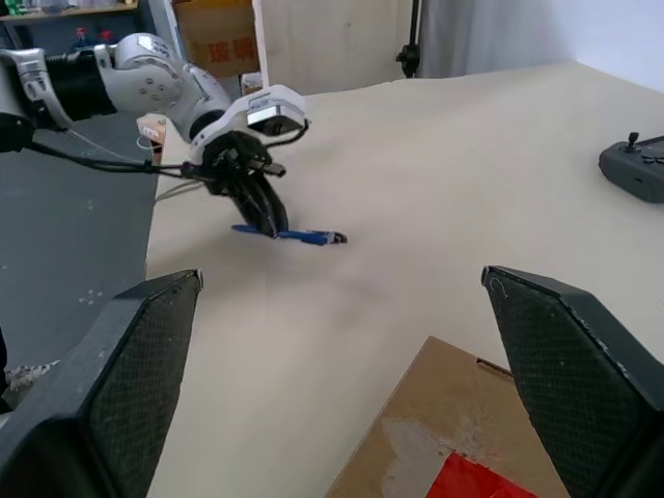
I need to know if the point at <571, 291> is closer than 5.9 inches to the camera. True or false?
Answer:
true
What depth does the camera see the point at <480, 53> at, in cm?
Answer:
110.3 centimetres
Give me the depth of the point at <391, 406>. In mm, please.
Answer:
198 millimetres
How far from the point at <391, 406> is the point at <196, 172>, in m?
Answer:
0.268 metres
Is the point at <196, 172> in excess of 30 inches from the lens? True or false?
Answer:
false
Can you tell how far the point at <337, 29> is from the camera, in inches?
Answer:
37.4 inches
